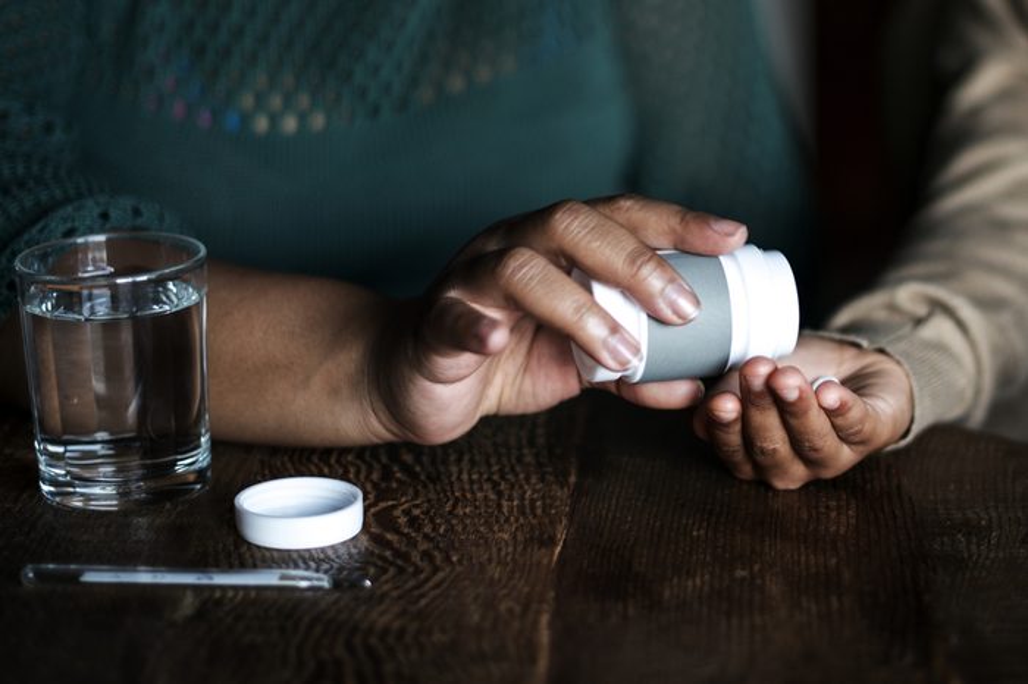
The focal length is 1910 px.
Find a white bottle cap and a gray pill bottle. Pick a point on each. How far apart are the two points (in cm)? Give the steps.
White bottle cap: pixel (300, 513), depth ≈ 66.7 cm
Gray pill bottle: pixel (721, 319), depth ≈ 66.5 cm
Difference across the image ≈ 16.2 cm
Depth difference = 66.7 - 66.5 = 0.2 cm
Total distance = sqrt(difference across the image^2 + depth difference^2) = sqrt(16.2^2 + 0.2^2) = 16.2 cm
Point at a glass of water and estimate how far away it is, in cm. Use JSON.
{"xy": [118, 367], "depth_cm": 66.7}
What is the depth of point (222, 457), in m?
0.732
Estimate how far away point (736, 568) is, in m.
0.629
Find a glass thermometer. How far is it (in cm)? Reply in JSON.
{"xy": [175, 576], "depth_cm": 61.6}
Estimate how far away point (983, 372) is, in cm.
84.3
